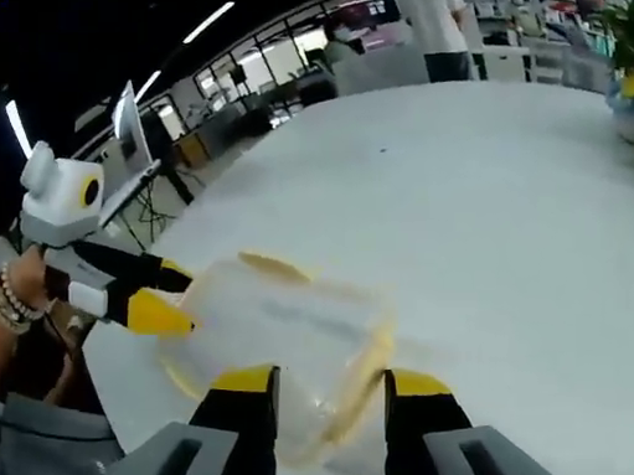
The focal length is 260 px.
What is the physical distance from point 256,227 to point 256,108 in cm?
510.4

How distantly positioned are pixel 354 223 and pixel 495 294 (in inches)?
7.23

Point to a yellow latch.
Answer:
[273,267]

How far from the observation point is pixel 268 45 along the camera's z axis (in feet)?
14.311

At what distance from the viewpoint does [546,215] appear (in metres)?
0.205

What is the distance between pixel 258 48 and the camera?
4433 millimetres

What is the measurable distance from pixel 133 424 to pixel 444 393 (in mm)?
345

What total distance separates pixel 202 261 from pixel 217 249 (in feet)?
0.102

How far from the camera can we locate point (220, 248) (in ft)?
1.319

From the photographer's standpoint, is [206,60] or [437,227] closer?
[437,227]

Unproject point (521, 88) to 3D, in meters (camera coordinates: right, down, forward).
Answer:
(0.613, -0.475, 0.523)

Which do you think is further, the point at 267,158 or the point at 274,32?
the point at 274,32

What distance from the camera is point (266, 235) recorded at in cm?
37.6

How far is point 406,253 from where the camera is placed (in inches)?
9.81

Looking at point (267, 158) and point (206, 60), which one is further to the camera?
point (206, 60)

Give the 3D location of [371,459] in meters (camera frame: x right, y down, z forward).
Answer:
(0.035, 0.145, 0.124)

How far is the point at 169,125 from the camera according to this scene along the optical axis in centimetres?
476.8

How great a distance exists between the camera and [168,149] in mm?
4727
